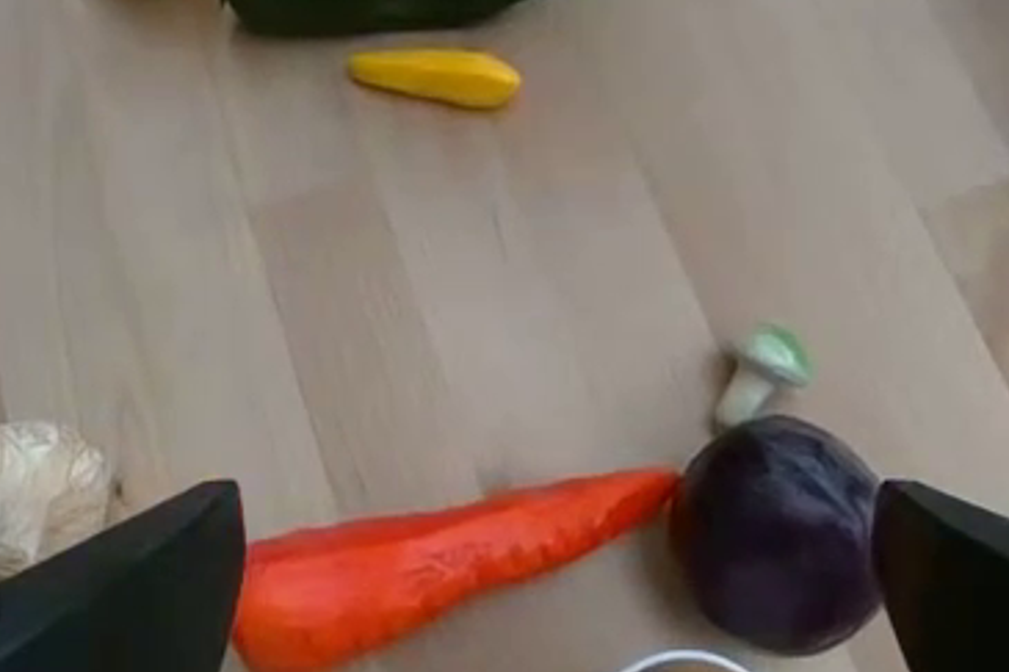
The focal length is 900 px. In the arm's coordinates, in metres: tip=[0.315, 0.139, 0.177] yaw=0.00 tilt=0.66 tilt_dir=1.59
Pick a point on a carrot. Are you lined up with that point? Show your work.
Carrot: at (446, 568)
Where the gripper would land if it went straight down: (531, 605)
Offset right in the image ≈ -0.025 m
Offset up in the image ≈ 0.009 m
Image right, in the arm's axes = (cos(yaw), sin(yaw)) = (cos(0.00), sin(0.00)) = (1.000, 0.000)
Image up, in the arm's axes = (-sin(yaw), cos(yaw)) = (0.000, 1.000)
Move = offset right * image right + offset up * image up = -0.025 * (1.000, 0.000) + 0.009 * (0.000, 1.000) = (-0.025, 0.009) m
Goal = tip + move = (0.315, 0.139) + (-0.025, 0.009) = (0.290, 0.148) m
Distance to move = sqrt((-0.025)^2 + 0.009^2) = 0.027 m
Lined up (within 0.02 m)? 0.027 >= 0.02, so no
